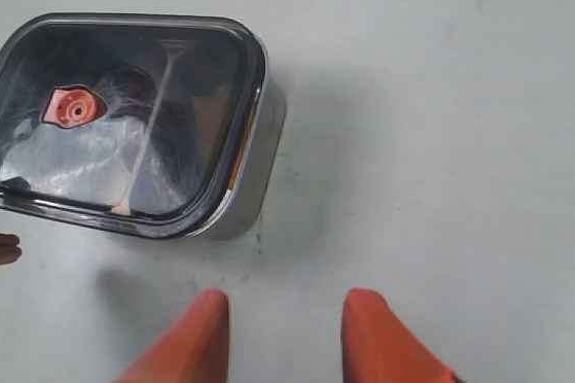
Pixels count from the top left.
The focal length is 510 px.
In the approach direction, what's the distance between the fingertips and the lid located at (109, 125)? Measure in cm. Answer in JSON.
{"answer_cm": 21.5}
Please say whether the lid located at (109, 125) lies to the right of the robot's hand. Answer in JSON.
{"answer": false}
